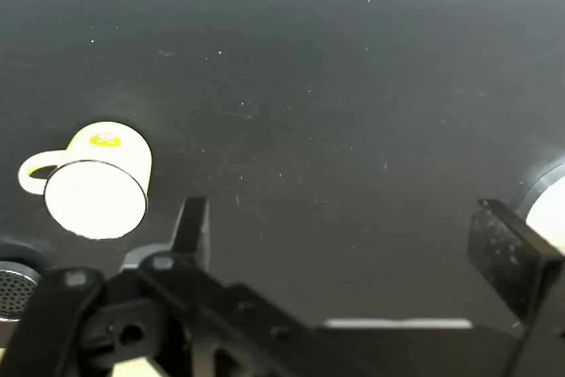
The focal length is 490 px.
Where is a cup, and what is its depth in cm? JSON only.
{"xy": [93, 190], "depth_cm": 45.3}
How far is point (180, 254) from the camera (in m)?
0.121
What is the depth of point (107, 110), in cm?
50.6
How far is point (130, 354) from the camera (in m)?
0.114
